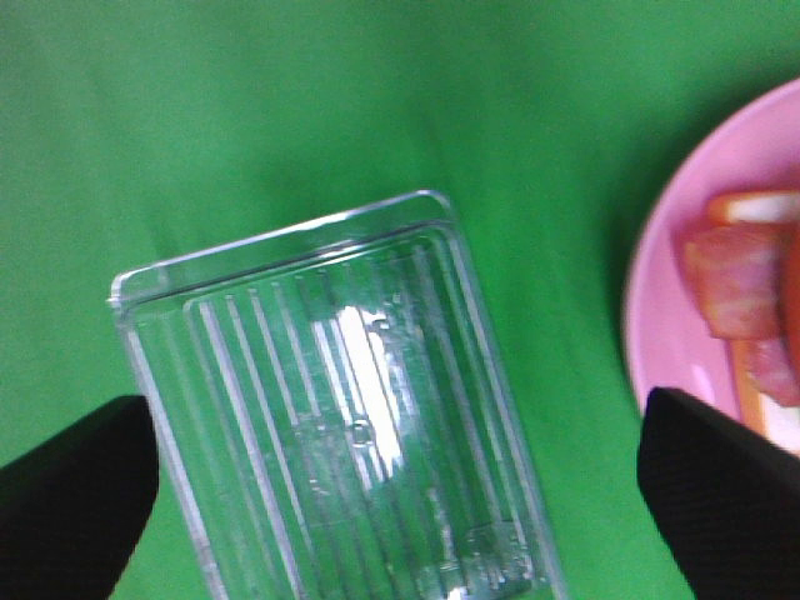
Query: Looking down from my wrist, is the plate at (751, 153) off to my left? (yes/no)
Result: no
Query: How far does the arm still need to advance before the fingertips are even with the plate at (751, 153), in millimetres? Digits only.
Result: 156
